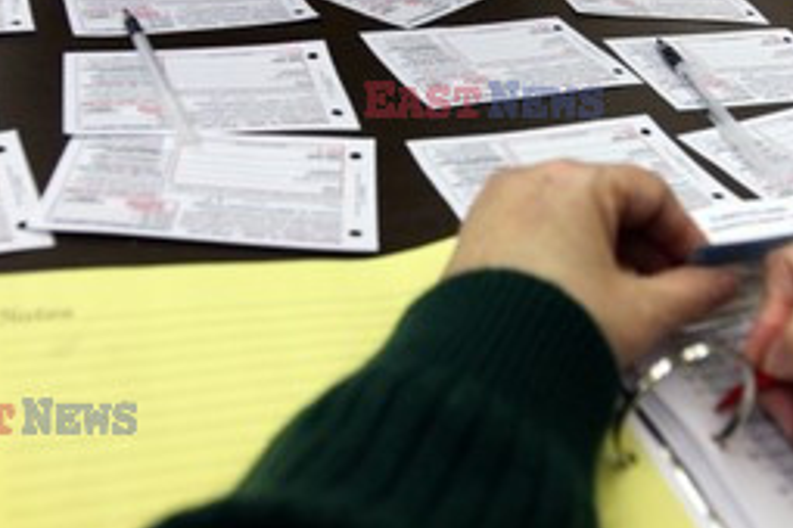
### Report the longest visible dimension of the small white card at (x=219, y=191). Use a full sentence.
Taking its longest dimension, the small white card at (x=219, y=191) measures about 13.7cm.

